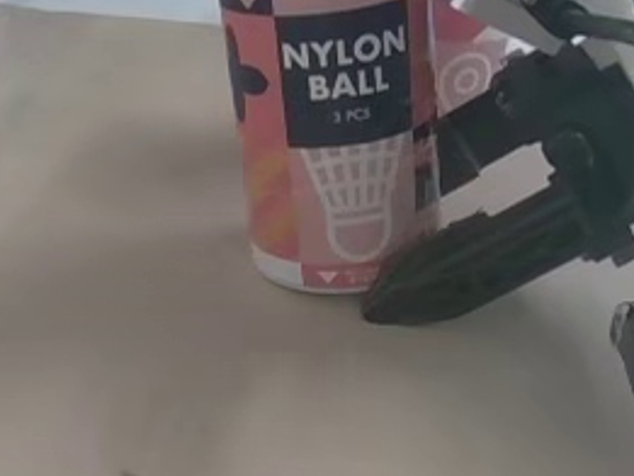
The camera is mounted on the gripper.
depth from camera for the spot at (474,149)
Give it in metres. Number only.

0.336

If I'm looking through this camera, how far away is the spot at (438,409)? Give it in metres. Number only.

0.298

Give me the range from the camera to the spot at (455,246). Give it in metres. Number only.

0.317

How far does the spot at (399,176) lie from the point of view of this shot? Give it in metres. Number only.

0.322

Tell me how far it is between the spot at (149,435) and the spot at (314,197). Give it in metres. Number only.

0.096

